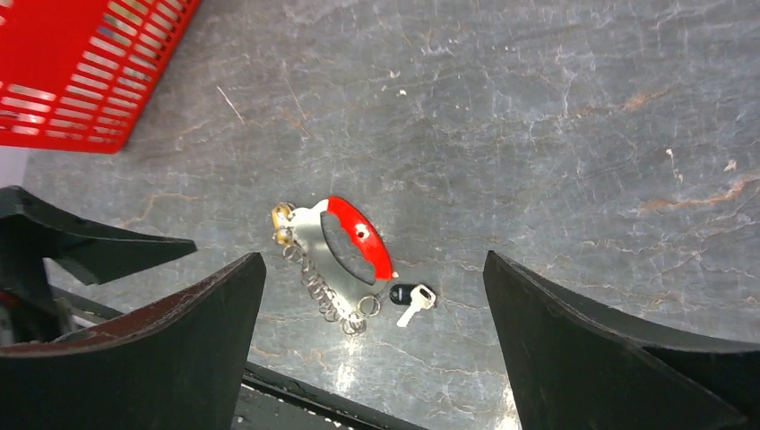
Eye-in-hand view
What is the distance that the fingertips are from the small key at (x=423, y=297)?
[A] 38.8 cm
[B] 27.6 cm
B
